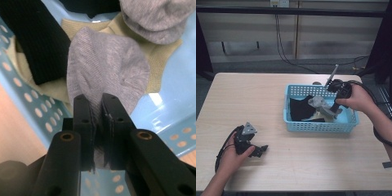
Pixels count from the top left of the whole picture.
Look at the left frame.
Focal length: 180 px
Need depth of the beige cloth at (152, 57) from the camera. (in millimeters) ~202 mm.
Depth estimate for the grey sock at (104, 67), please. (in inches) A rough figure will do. ~5 in.
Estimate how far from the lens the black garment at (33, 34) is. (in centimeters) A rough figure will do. ~16 cm.
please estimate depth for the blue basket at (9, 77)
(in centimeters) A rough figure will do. ~13 cm.
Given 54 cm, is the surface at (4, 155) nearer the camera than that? Yes.
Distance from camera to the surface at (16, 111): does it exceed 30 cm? No.
